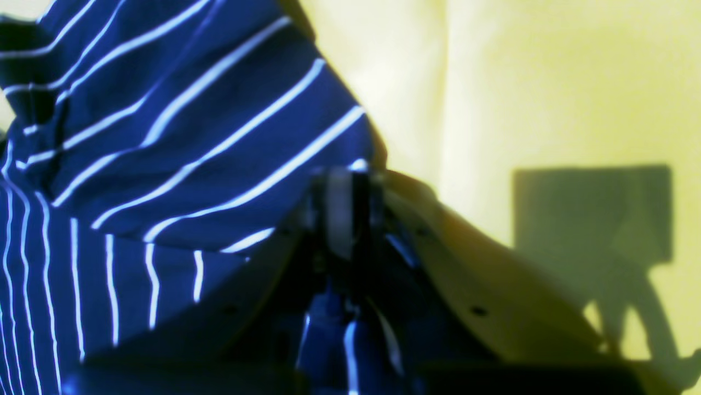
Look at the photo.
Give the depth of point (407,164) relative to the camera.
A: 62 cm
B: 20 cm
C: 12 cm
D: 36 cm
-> C
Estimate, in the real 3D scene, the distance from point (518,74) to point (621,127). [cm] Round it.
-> 3 cm
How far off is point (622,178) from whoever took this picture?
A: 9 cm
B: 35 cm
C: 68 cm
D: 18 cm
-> A
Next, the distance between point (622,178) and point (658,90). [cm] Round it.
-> 3 cm
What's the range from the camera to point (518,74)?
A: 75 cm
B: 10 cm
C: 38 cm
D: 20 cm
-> B
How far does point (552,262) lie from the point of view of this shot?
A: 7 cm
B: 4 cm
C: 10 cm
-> C
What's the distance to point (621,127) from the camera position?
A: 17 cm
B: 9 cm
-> B
